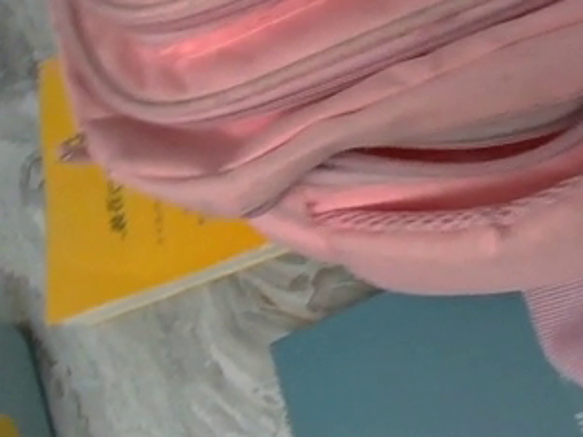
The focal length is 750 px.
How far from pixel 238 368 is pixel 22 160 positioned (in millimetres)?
190

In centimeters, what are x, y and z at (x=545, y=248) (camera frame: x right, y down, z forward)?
(6.1, 0.7, 17.8)

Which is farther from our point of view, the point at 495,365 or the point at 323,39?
the point at 495,365

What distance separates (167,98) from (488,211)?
101 mm

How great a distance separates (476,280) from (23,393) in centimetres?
26.0

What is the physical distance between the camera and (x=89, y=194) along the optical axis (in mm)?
354

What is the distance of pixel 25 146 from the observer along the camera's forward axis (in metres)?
0.417

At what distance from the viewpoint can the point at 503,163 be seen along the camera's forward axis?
176 millimetres

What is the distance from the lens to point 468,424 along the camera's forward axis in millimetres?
239

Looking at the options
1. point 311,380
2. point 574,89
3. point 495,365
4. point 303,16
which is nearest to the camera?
point 574,89

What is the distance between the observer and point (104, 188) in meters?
0.350

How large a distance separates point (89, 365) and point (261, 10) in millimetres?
221

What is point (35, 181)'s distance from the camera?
1.337 ft

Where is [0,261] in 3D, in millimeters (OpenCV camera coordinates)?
(-158, 23, 416)

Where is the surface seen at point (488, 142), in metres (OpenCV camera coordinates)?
(0.048, -0.019, 0.182)

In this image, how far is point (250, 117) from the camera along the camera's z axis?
0.690ft

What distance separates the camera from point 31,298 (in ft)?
1.301

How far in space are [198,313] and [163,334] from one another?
2.2cm

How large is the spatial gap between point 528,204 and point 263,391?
0.164m

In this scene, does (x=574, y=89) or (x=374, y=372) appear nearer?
(x=574, y=89)

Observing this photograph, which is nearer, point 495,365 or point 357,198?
point 357,198

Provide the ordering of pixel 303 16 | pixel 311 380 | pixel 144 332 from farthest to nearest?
pixel 144 332 → pixel 311 380 → pixel 303 16

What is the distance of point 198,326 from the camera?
0.328 m
